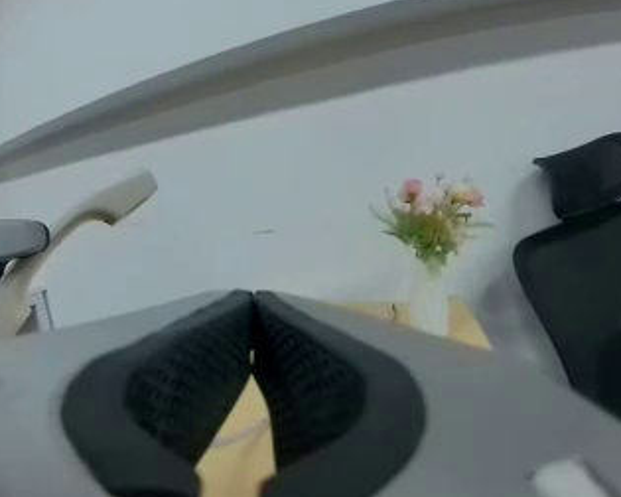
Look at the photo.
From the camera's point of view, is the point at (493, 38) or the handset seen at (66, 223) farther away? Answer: point at (493, 38)
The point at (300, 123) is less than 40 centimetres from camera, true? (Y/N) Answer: N.
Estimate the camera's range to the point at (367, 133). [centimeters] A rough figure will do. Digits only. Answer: 80
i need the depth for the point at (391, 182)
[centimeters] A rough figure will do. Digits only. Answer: 82
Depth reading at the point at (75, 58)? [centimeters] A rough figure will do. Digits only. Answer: 74
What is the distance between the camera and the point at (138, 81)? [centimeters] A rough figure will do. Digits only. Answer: 71
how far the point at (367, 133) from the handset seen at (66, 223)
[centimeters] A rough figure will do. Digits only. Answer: 77
